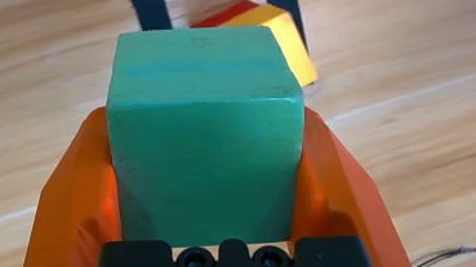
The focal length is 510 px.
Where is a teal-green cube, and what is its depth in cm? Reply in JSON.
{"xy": [204, 103], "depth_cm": 10.8}
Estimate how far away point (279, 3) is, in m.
0.33
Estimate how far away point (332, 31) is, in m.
0.33
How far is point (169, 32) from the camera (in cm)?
13.6
